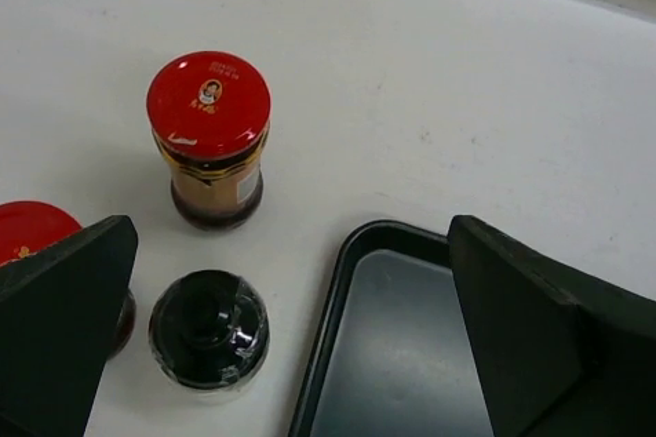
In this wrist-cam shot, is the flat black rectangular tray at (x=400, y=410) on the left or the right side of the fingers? right
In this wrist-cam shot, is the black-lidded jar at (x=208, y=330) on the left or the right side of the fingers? left
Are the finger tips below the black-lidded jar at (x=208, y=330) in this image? no
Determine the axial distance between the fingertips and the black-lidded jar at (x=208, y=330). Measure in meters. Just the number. 0.017
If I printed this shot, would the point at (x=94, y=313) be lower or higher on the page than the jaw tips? lower
